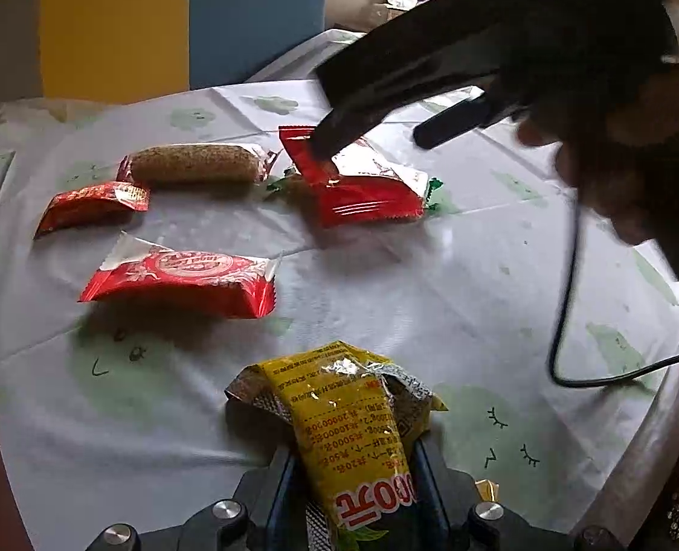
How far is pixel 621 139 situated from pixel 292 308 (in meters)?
0.15

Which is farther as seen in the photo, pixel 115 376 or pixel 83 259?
pixel 83 259

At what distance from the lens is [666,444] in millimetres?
133

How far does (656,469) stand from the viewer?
121mm

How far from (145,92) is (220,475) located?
3.080 feet

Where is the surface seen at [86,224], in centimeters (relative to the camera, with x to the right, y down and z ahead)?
(-15.6, -3.9, 19.1)

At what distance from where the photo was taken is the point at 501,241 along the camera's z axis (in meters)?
0.24

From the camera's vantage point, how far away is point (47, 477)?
0.285 ft

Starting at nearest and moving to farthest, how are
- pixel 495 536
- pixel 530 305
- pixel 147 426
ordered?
pixel 495 536
pixel 147 426
pixel 530 305

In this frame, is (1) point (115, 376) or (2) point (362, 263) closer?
(1) point (115, 376)

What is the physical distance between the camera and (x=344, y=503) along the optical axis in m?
0.08

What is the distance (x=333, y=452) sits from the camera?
88mm

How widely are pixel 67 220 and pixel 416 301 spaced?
0.700 ft

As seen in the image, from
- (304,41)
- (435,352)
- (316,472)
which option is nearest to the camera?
(316,472)

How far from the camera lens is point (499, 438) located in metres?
0.13

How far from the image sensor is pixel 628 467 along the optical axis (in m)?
0.12

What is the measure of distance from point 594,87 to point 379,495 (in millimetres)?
147

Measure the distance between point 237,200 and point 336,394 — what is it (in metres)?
0.16

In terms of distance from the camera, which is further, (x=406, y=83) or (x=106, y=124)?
(x=106, y=124)

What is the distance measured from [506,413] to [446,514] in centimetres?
8.8

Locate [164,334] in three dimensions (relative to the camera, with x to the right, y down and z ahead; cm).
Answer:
(-7.4, 2.2, 14.2)

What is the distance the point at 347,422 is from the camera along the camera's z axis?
0.305ft

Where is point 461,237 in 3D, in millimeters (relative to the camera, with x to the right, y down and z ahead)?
(79, -27, 233)
